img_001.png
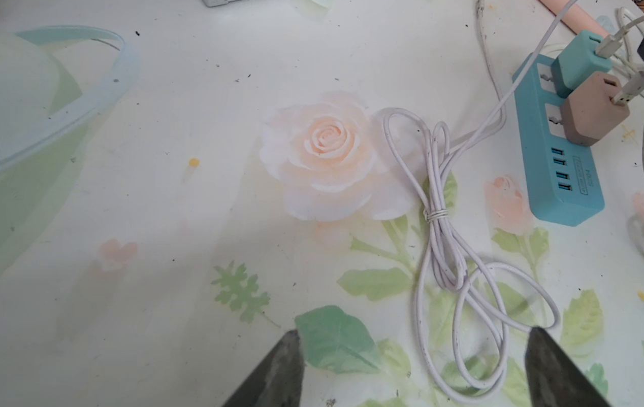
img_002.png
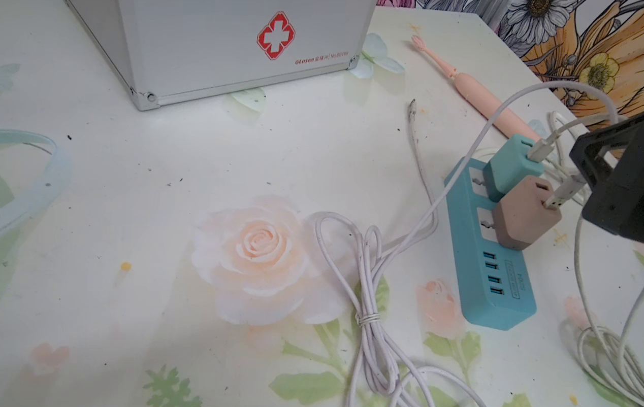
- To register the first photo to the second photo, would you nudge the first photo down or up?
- Down
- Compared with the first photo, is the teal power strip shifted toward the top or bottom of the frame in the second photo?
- Bottom
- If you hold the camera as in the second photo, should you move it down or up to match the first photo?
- Down
